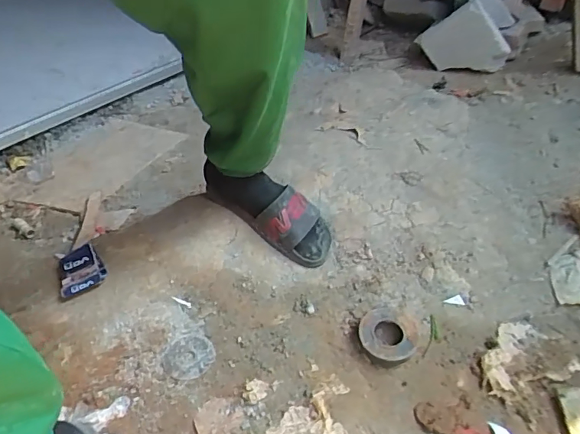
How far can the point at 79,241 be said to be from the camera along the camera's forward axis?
33.52 inches

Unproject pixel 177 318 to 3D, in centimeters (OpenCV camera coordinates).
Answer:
(-16.3, 14.8, 69.6)

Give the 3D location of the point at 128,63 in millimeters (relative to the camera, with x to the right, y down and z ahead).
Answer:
(-480, -460, 1424)

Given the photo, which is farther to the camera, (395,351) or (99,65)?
(99,65)

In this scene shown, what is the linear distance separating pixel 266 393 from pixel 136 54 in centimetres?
118.1

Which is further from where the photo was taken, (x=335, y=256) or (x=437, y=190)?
(x=437, y=190)

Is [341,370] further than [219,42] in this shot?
Yes

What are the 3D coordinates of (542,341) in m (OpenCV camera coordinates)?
(0.369, 0.183, 0.698)

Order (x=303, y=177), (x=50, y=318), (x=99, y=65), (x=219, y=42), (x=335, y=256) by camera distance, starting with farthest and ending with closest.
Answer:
(x=99, y=65)
(x=303, y=177)
(x=335, y=256)
(x=50, y=318)
(x=219, y=42)

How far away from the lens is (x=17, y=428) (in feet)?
1.31

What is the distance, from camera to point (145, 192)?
1.01m

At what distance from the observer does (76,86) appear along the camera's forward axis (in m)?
1.40

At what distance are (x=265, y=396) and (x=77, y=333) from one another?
284 mm

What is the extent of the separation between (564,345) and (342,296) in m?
0.33

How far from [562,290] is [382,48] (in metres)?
1.01

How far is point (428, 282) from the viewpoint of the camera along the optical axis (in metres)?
0.77

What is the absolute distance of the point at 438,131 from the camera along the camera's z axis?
101.2cm

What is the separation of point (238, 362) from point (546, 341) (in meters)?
0.45

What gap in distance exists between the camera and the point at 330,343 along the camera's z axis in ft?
2.23

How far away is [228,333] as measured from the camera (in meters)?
0.68

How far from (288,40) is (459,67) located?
0.84 m

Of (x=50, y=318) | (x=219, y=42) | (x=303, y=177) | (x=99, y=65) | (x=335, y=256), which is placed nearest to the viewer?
(x=219, y=42)

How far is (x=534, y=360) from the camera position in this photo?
68.2cm
